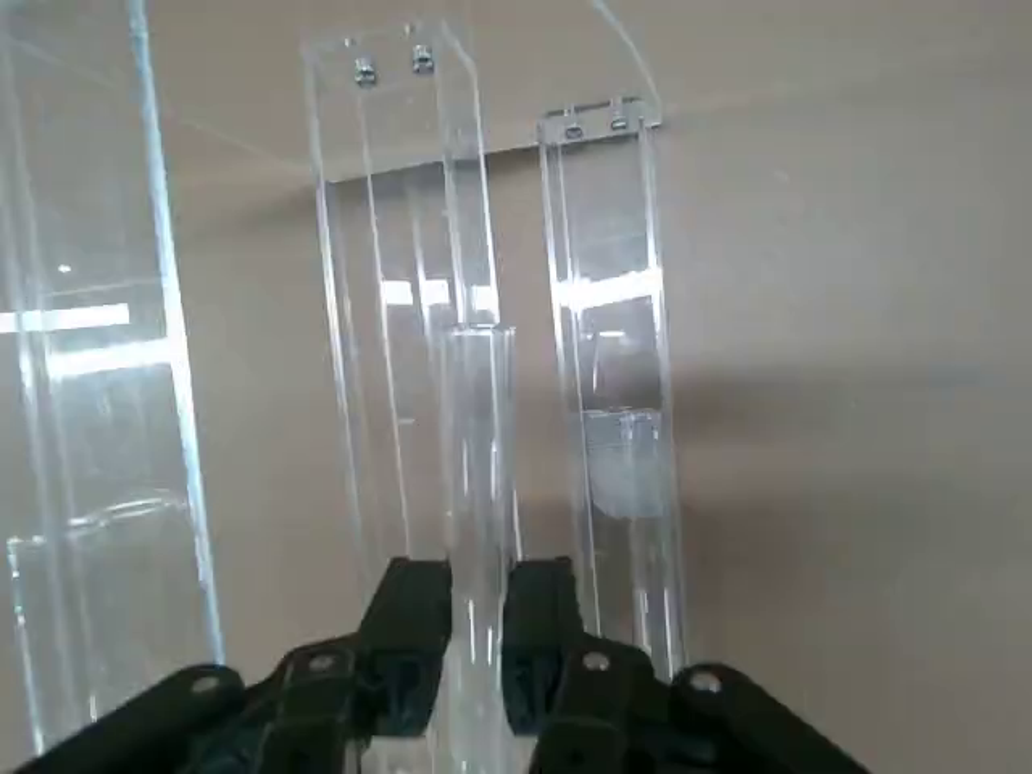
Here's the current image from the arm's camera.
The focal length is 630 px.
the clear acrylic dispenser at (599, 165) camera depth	27.5 cm.
